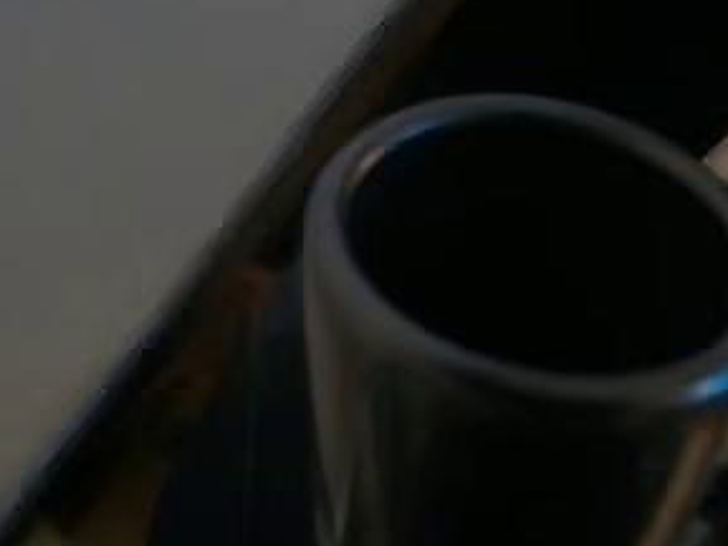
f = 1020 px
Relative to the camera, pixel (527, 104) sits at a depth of 6.9 cm.
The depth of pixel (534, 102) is 6.9 cm.
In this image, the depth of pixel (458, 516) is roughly 6.2 cm.
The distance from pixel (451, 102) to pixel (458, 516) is 2.7 cm.
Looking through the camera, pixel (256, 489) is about 7.2 cm away.
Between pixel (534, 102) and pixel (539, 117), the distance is 0.1 cm.
